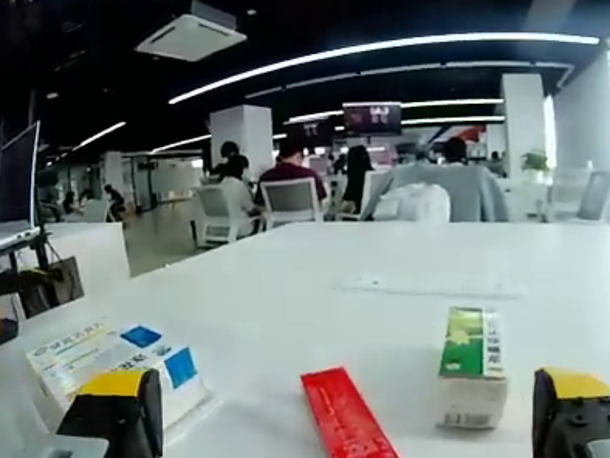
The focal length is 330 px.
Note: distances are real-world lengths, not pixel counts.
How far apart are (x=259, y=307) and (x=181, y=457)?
0.983ft

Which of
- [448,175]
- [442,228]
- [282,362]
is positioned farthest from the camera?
[448,175]

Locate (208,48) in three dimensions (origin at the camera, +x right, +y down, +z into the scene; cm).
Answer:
(-122.6, -216.0, 342.9)

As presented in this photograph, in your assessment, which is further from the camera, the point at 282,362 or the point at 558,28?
the point at 558,28

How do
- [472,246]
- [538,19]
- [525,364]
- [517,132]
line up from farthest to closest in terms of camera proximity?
[517,132] > [538,19] > [472,246] > [525,364]

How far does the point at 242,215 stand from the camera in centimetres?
300.4

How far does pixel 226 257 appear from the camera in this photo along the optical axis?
81.0 centimetres

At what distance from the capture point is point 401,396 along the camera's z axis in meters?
0.251

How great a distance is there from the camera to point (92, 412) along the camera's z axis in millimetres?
68

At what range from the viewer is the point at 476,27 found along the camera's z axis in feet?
11.050

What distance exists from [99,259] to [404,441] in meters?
2.121

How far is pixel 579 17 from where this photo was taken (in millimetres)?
2467

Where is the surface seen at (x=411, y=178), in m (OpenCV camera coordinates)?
(0.482, -0.231, 1.432)

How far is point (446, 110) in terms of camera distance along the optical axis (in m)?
5.194

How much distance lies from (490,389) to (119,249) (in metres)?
2.224

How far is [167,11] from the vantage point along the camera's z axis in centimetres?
264.1

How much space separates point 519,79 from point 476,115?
1106mm

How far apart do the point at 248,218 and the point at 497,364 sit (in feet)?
9.557

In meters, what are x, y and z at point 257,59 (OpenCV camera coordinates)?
(-0.740, -2.449, 4.296)

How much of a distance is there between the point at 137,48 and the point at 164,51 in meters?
0.368

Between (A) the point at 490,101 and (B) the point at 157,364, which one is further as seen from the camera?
(A) the point at 490,101

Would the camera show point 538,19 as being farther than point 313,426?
Yes

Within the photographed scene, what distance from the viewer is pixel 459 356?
21.0 centimetres
